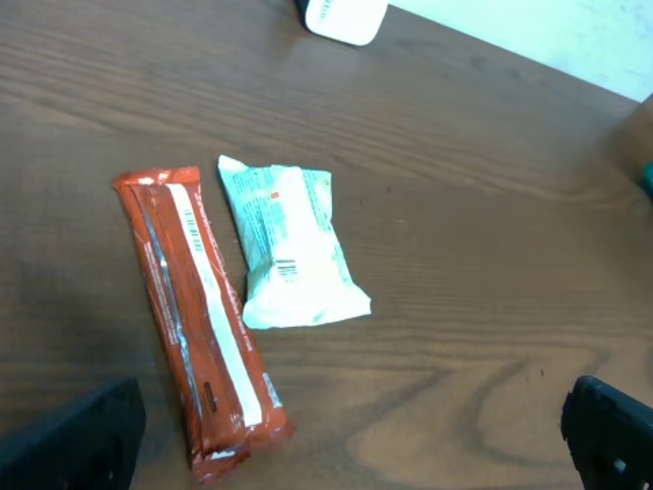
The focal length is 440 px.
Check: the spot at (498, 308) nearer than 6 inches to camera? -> no
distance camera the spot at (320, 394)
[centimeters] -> Roughly 25.6 centimeters from the viewpoint.
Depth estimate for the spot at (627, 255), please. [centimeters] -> The camera is 51.2 centimeters from the spot at (627, 255).
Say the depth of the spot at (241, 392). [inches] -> 8.6 inches, roughly.
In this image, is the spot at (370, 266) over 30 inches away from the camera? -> no
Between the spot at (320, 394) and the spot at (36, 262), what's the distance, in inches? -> ~6.5 inches
